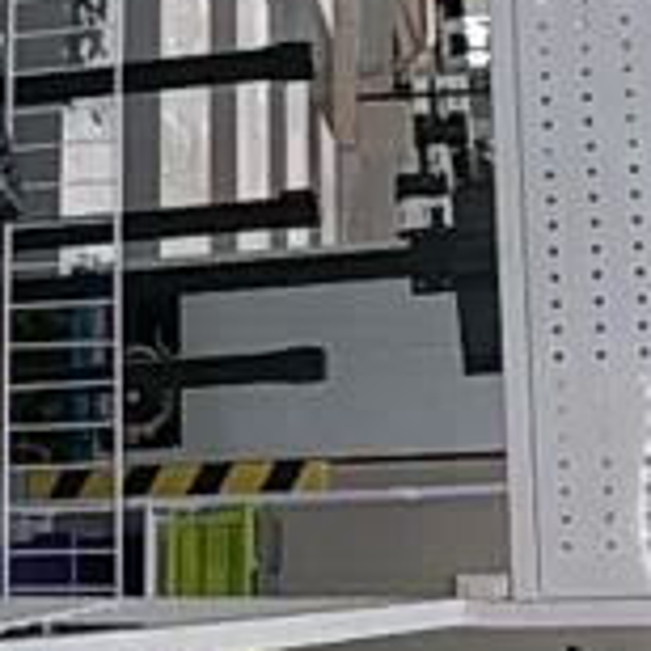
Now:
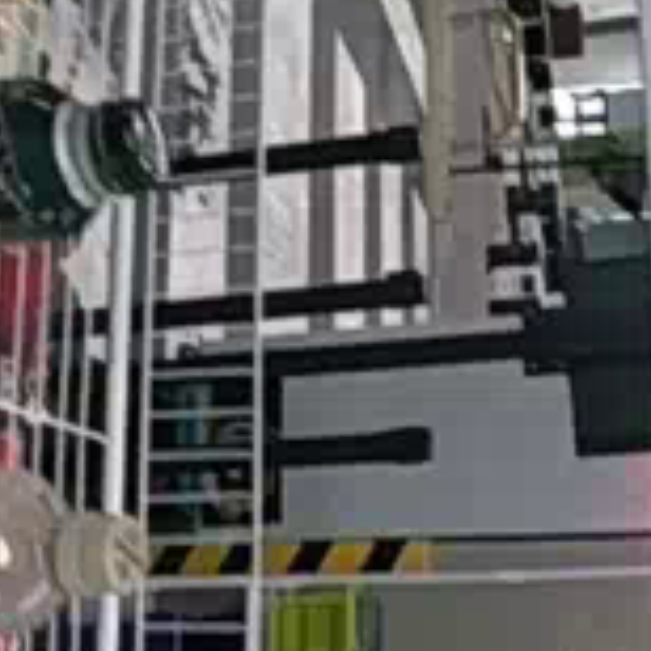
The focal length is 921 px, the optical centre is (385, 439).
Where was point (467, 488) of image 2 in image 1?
[361, 407]
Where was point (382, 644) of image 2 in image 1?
[281, 561]
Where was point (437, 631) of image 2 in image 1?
[336, 549]
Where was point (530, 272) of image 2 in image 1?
[439, 203]
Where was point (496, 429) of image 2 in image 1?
[393, 351]
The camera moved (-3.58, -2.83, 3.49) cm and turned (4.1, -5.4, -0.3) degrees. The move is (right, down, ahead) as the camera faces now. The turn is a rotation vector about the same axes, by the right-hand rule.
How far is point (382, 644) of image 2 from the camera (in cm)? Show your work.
Same point in image 1: (281, 561)
Lens distortion: small
With the camera's turn undone = (281, 561) rotated by (-4.1, 5.4, 0.3) degrees = (367, 628)
Shift in y = 628 - 644 = -16 px
Pixels from centre = 628 - 439 = 189 px
Depth = (focal length · move down - pixels from centre · move ahead) / shift = (921 · (-2.83) - 189 · 3.49) / (-16) = (-2606.43 - 659.61) / (-16) = -3266.04 / (-16) = 204.1 cm
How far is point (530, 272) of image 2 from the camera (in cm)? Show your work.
Same point in image 1: (439, 203)
Lens distortion: small
With the camera's turn undone = (439, 203) rotated by (-4.1, 5.4, 0.3) degrees = (526, 271)
Shift in x = 526 - 530 = -4 px, too small to triangulate
Depth by eye ≈ 918.9 cm
